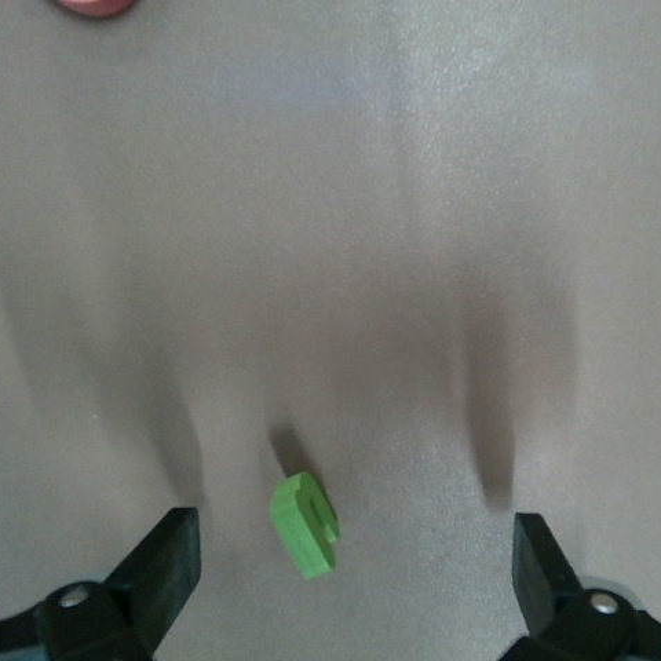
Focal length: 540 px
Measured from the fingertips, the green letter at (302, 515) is 33 mm away.
